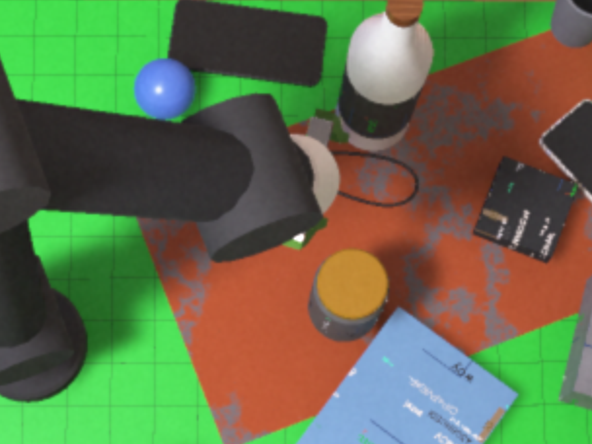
[request] Along the viewing direction, how far away is the spot at pixel (328, 314)? (Unit: cm) Roughly is fine. Don't use digits.
[reply] one hundred forty-two centimetres
[request] I'm trying to figure out if the spot at pixel (119, 141) or the spot at pixel (530, 182) is closer to the camera. Which?
[reply] the spot at pixel (119, 141)
[request] What's the z-distance of the book located at (394, 439) from the camera? (Unit: cm) Roughly is fine. Don't use digits.
[reply] one hundred forty-eight centimetres
[request] the depth at the spot at pixel (267, 304)? (Unit: cm) Roughly is fine. Don't use digits.
[reply] one hundred fifty-three centimetres
[request] Is the spot at pixel (162, 113) less than 240 centimetres from the camera?
[reply] yes
[request] Can you tell how far the spot at pixel (258, 51) is from the camera? (Unit: cm) Roughly is fine. Don't use digits.
[reply] one hundred fifty-eight centimetres
[request] What's the depth to the spot at pixel (563, 365)? (Unit: cm) Roughly is fine. Don't use digits.
[reply] one hundred fifty-three centimetres
